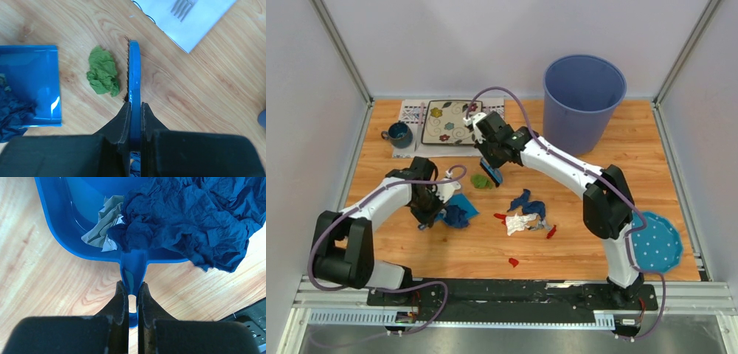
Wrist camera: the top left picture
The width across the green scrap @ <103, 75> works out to 4.6 centimetres.
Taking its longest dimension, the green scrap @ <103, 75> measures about 7.5 centimetres.
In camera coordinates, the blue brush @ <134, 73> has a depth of 13.4 centimetres.
